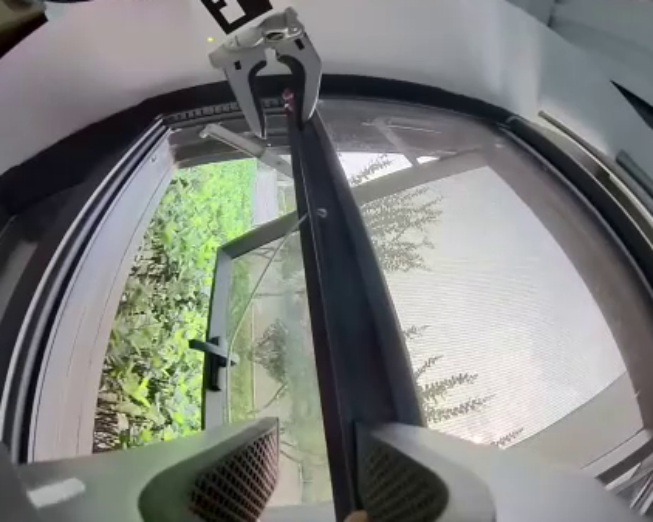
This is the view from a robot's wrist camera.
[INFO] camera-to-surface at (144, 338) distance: 39.9 centimeters
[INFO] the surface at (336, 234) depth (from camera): 15.1 centimeters
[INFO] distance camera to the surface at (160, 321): 47.0 centimeters
